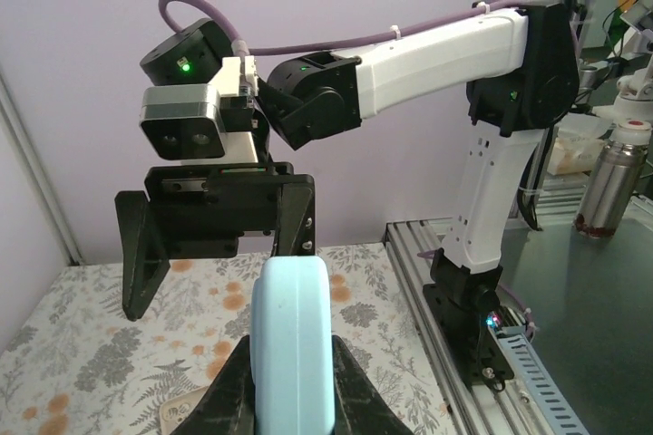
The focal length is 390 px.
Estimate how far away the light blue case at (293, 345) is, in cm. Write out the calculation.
Real span ≈ 1.4 cm
Edges: (251, 347), (331, 344)
Span in the image = √((331 − 251)² + (347 − 344)²) = 80 px
Depth = focal length × real span / span in the image = 390 × 1.4 / 80 = 6.8 cm
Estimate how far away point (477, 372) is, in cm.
54.5
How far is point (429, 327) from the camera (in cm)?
63.6
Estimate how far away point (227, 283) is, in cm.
77.5
